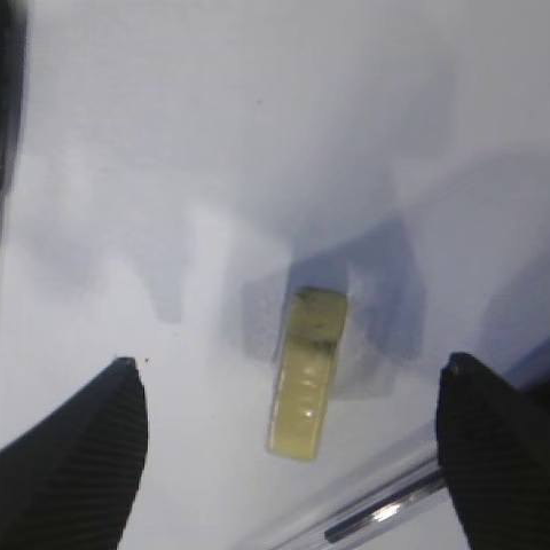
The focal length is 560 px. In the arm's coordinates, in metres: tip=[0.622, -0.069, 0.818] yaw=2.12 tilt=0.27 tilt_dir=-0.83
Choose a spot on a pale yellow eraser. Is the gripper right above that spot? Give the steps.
Pale yellow eraser: pixel (308, 371)
Where the gripper would land: (287, 371)
Gap right in the picture ≈ 0.005 m
Gap up in the picture ≈ 0.003 m
Picture right, in the arm's axes = (cos(yaw), sin(yaw)) = (cos(2.12), sin(2.12)) = (-0.522, 0.853)
Picture up, in the arm's axes = (-sin(yaw), cos(yaw)) = (-0.853, -0.522)
Move = gap right · picture right + gap up · picture up = 0.005 · (-0.522, 0.853) + 0.003 · (-0.853, -0.522) = (-0.005, 0.003) m
Target = tip + move = (0.622, -0.069) + (-0.005, 0.003) = (0.617, -0.066) m
Distance to move = √((-0.005)² + 0.003²) = 0.006 m
Lined up (within 0.02 m)? 0.006 < 0.02, so yes
